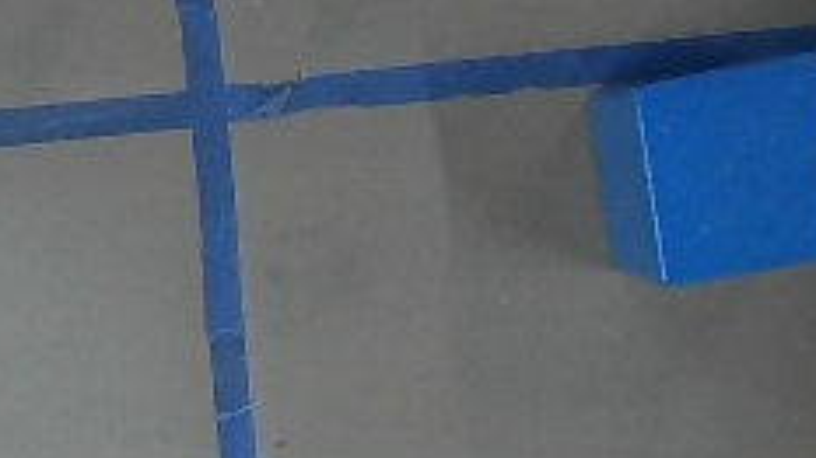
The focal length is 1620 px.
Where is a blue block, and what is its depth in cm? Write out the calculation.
Location: (723, 169)
Endpoints: (710, 74), (743, 274)
Span in the image = √((743 − 710)² + (274 − 74)²) = 203 px
Real span ≈ 4.9 cm
Distance from the camera = focal length × real span ÷ span in the image = 1620 × 4.9 ÷ 203 = 39.1 cm
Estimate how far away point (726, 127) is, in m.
0.39
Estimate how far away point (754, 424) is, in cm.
44.9
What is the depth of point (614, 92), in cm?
40.2
